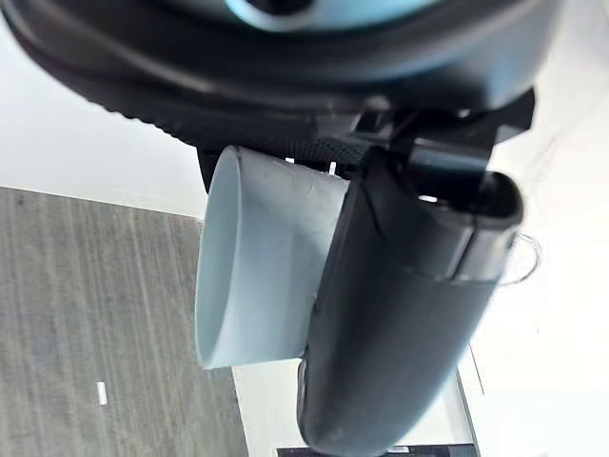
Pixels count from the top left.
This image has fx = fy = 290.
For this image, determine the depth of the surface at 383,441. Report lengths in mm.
77 millimetres

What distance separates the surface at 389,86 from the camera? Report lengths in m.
0.045 metres

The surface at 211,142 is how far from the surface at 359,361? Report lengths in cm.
8.9 centimetres

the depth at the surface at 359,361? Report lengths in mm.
67 millimetres

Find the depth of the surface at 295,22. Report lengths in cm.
3.8 centimetres

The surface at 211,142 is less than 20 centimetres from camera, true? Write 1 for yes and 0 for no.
1

